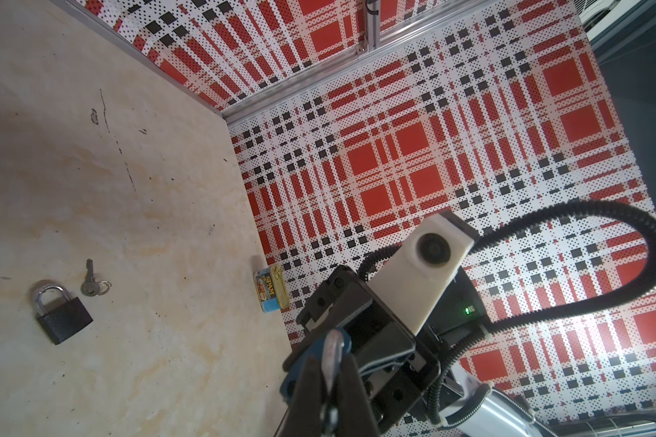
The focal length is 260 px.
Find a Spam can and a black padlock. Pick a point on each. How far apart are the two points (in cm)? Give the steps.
Spam can: at (273, 296), depth ≈ 59.7 cm
Black padlock: at (62, 321), depth ≈ 23.8 cm
Difference across the image ≈ 14.2 cm
Depth difference = 59.7 - 23.8 = 35.9 cm
Total distance = sqrt(difference across the image^2 + depth difference^2) = sqrt(14.2^2 + 35.9^2) = 38.6 cm
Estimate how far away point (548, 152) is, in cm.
62.7
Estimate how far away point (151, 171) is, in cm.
40.9
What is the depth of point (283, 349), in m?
0.639
